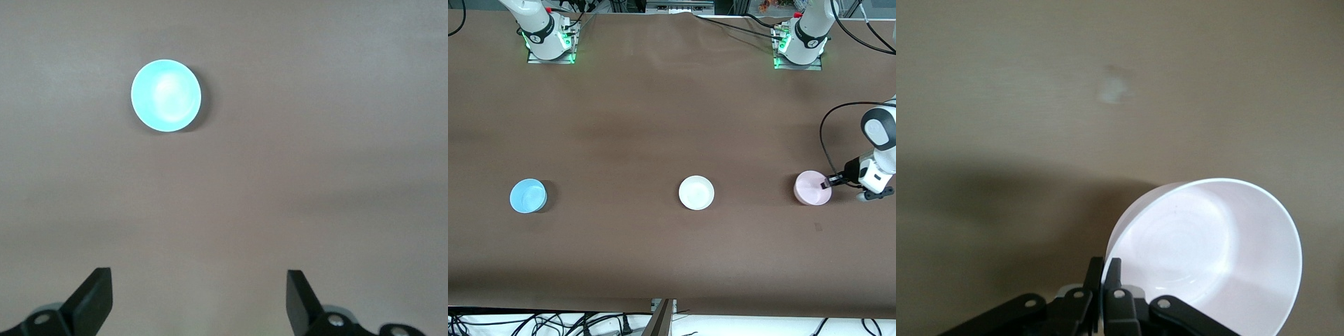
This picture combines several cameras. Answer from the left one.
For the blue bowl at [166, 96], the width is 12.2 centimeters.
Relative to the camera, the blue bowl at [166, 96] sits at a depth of 54.5 centimeters.
